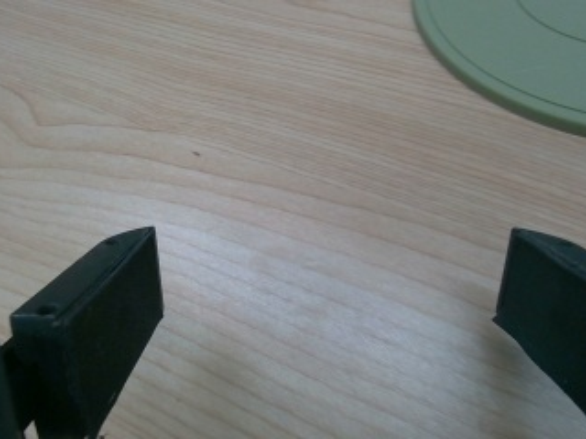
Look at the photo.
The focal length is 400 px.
nearest pick (the spot at x=478, y=17, the spot at x=528, y=218):
spot at x=528, y=218
farther from viewpoint the spot at x=44, y=410 vs the spot at x=196, y=306:
spot at x=196, y=306
lens-to-spot at x=57, y=174 distance (cm):
15.8
